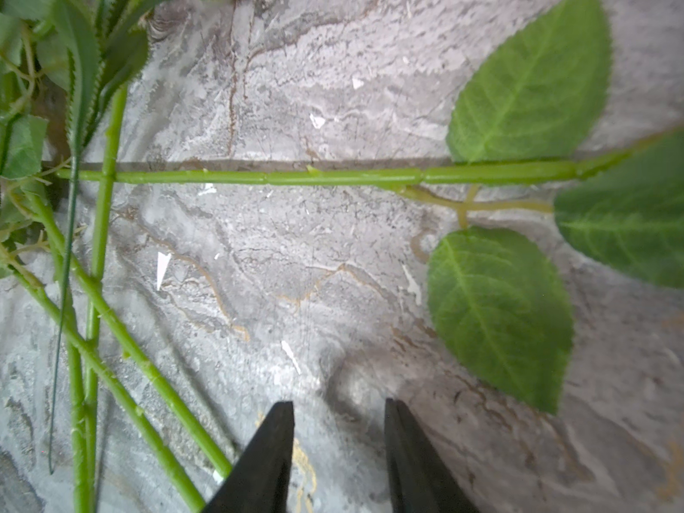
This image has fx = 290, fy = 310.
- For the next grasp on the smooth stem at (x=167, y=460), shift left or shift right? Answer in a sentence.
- Measured against the claw, the smooth stem at (x=167, y=460) lies left.
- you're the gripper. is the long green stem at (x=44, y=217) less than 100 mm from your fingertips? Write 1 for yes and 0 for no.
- 0
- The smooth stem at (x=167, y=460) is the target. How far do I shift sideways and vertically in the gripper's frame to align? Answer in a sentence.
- The sideways and vertical offset from the gripper's axis to the smooth stem at (x=167, y=460) is 3.0 in left and 1.7 in down.
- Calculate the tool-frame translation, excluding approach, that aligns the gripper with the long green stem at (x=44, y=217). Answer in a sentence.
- To line the gripper up with the long green stem at (x=44, y=217) in its own frame, it should move 6.5 in left and 1.3 in up.
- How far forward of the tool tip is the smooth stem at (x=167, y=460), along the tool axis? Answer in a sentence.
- In the gripper's forward direction, the gap from the tips to the smooth stem at (x=167, y=460) measures 0.4 in.
